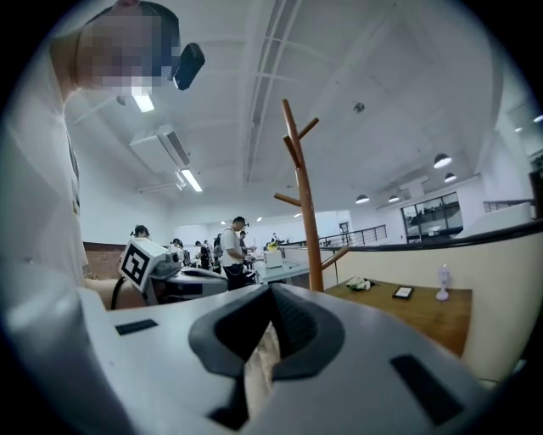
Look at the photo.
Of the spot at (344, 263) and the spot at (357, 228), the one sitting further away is the spot at (357, 228).
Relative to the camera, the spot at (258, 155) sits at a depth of eleven feet.
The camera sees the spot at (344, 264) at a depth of four feet.
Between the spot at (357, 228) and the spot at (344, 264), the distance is eighteen feet.
